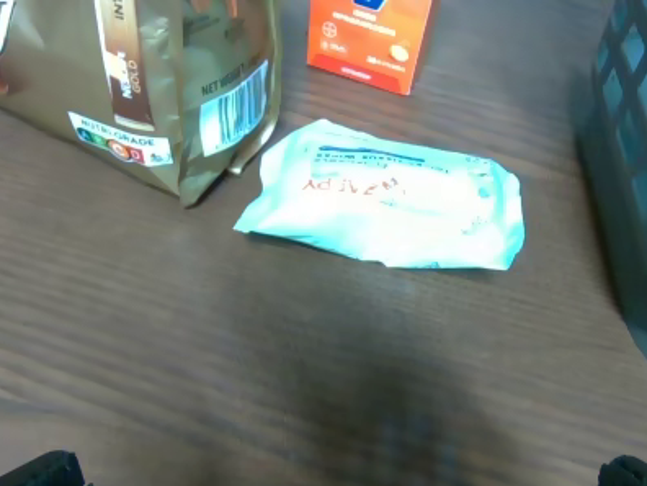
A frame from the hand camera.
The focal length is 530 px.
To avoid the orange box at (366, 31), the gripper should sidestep left.
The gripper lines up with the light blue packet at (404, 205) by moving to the right.
